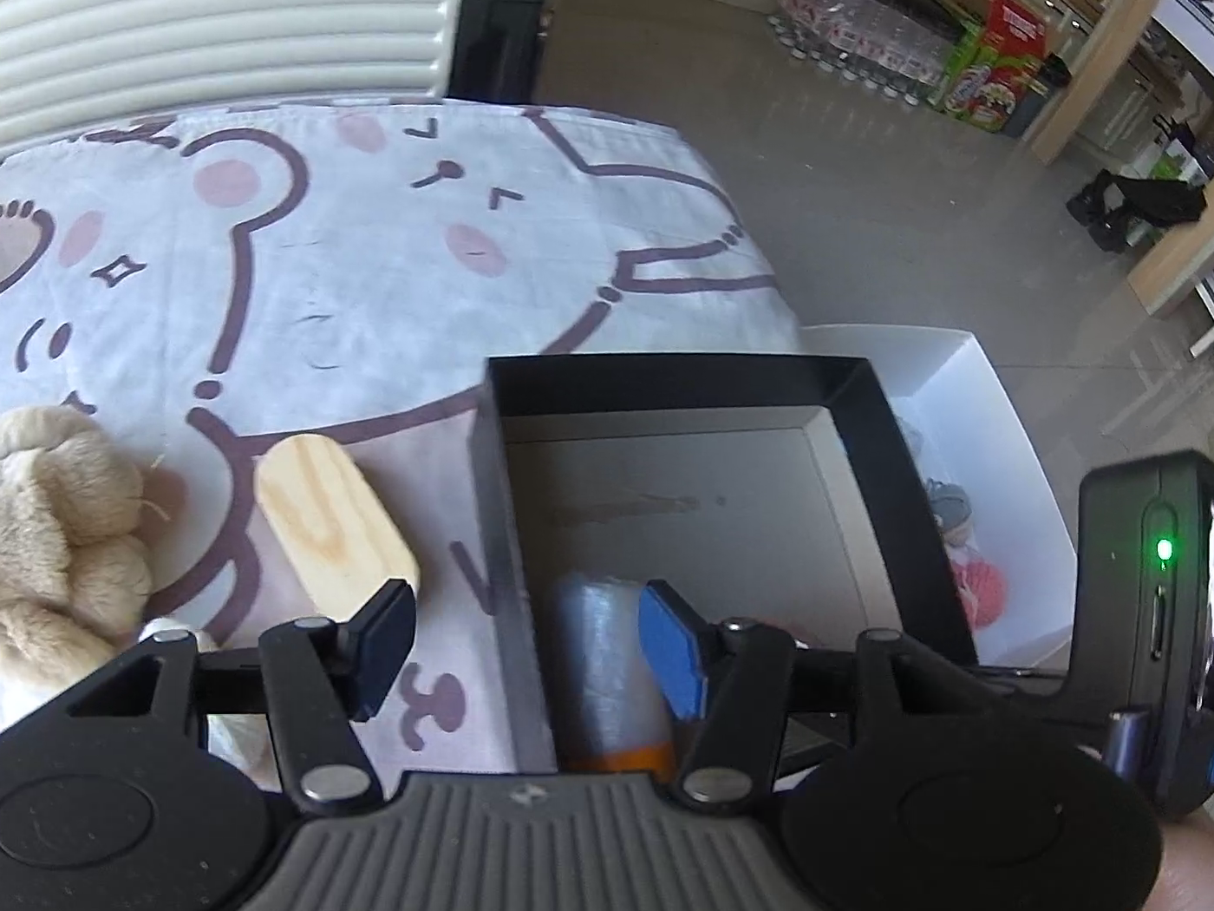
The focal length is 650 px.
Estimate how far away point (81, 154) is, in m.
0.359
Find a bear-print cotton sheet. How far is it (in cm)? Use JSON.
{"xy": [217, 282], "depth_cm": 33.2}
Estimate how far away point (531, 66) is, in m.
0.454
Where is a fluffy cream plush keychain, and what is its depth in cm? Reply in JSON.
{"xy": [5, 548], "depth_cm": 18.2}
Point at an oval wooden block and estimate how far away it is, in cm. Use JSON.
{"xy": [333, 529], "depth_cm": 25.5}
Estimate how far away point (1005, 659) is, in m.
0.459
